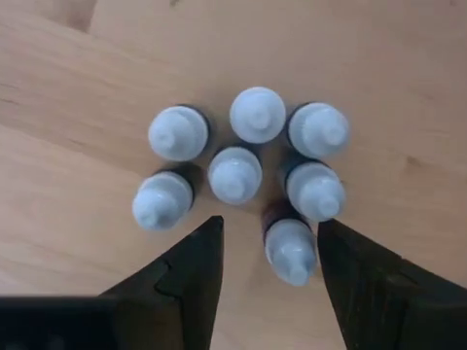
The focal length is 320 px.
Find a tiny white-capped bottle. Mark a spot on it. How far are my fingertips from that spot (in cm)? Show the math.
Where the fingertips would meet: pixel (278, 230), depth ≈ 10.9 cm
Tiny white-capped bottle: pixel (259, 108), depth ≈ 9.0 cm
Ahead = object depth - fingertip depth = 9.0 - 10.9 = -1.9 cm
Right of the fingertips ≈ -0.7 cm
Down from the fingertips ≈ -3.8 cm
Straight-line distance = √(ahead² + right² + down²) = √((-1.9)² + (-0.7)² + (-3.8)²) = 4.3 cm
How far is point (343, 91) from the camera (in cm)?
12.8
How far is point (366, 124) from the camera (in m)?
0.13
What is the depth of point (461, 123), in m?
0.13
